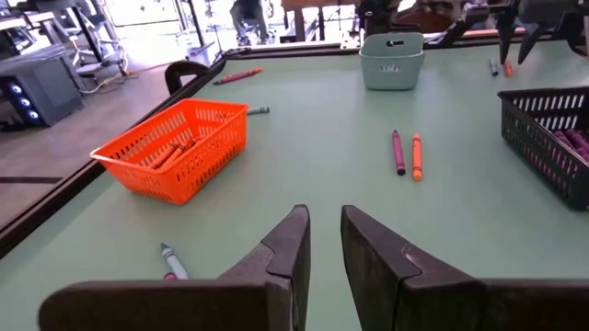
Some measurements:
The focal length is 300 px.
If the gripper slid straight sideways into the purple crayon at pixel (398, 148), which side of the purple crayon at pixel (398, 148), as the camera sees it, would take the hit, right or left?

left

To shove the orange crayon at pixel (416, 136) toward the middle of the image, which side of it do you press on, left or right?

right

